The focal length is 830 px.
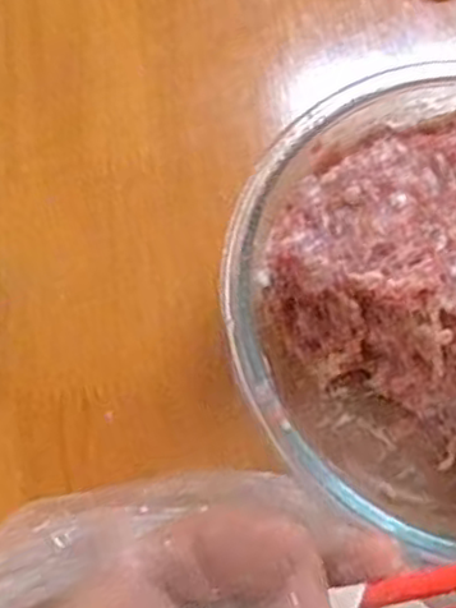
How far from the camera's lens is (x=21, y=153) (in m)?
0.35

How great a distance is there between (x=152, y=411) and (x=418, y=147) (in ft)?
0.45

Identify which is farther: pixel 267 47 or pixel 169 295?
pixel 267 47

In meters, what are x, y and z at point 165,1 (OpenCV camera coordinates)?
(-0.029, -0.138, 0.368)

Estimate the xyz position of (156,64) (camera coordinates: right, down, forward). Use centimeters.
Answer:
(-3.2, -10.6, 35.8)

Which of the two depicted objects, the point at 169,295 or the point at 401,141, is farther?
the point at 169,295

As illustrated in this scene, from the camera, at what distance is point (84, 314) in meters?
0.33

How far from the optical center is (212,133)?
0.35 metres

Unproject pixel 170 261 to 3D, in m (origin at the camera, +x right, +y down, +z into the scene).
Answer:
(-0.023, -0.018, 0.332)

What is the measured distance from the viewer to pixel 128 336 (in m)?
0.32

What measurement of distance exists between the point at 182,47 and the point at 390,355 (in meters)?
0.17

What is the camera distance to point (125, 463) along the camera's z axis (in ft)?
1.02

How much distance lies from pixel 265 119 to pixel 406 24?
0.278 ft

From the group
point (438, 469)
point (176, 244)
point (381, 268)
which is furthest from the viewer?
point (176, 244)

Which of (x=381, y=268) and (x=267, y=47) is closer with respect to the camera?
(x=381, y=268)

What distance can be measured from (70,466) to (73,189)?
0.360ft

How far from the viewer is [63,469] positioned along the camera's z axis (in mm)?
310

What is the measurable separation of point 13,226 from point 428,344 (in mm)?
172

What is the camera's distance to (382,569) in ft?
0.65

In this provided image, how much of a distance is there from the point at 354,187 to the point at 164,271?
88 millimetres

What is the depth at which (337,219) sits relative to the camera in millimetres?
280

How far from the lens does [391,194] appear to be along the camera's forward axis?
11.05 inches

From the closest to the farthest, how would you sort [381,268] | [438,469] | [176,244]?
[381,268], [438,469], [176,244]
